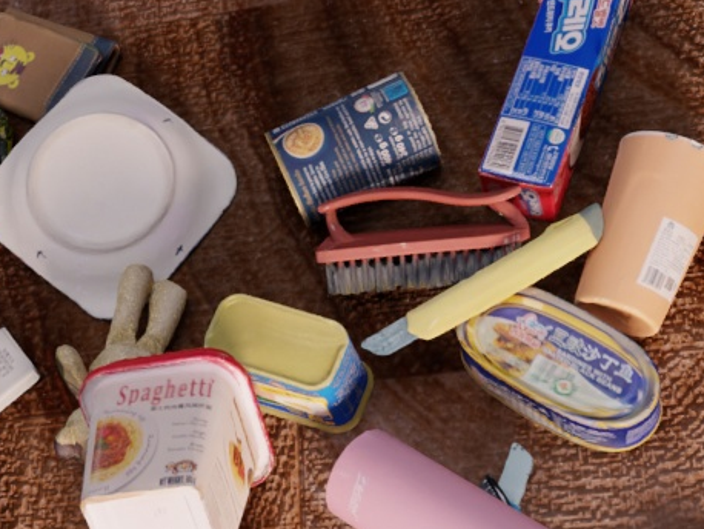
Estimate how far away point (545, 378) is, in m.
0.916
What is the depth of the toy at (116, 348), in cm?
101.0
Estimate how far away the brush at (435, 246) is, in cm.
98.3
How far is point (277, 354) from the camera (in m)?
0.939
